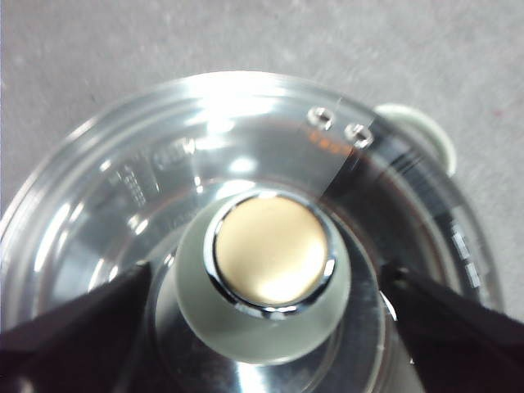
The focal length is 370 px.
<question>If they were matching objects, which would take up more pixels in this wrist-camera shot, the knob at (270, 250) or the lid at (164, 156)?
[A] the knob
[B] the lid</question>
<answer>A</answer>
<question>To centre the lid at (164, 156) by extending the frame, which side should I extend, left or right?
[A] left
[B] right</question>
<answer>A</answer>
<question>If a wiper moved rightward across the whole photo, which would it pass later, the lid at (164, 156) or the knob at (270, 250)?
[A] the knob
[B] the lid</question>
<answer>A</answer>
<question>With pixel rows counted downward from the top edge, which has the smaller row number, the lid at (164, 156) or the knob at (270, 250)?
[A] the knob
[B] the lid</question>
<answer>B</answer>
